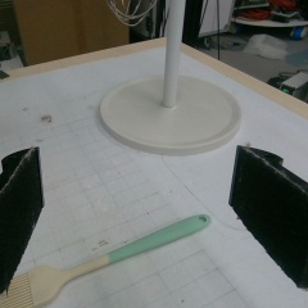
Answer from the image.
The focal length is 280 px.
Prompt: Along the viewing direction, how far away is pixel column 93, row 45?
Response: It's about 74.5 inches away.

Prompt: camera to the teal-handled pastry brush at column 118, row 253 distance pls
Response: 9.7 inches, roughly.

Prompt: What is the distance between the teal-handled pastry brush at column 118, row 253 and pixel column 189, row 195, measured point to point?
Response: Roughly 4.1 inches.

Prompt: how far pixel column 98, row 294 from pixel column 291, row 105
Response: Looks like 15.9 inches.

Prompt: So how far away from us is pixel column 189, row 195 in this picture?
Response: Around 12.2 inches.

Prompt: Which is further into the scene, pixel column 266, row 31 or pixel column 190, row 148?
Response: pixel column 266, row 31

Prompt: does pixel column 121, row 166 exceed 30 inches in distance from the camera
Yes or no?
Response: No

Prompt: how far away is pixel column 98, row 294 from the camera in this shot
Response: Approximately 8.7 inches.

